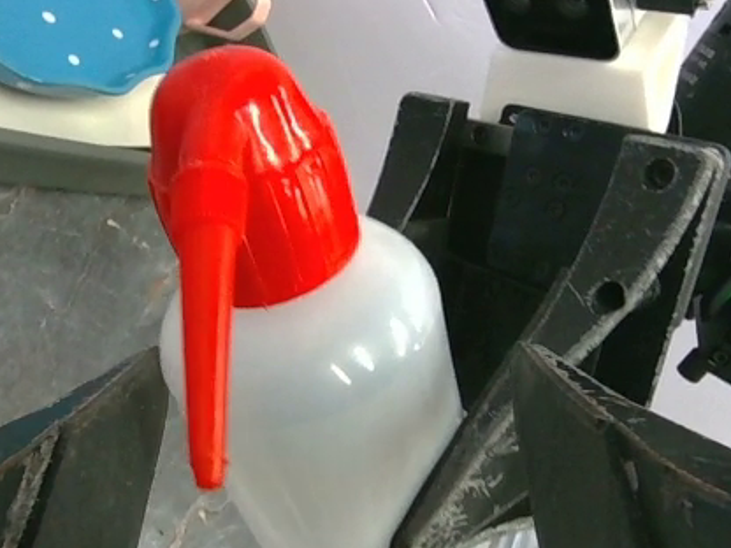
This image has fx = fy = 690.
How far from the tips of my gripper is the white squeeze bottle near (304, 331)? 1.1 inches.
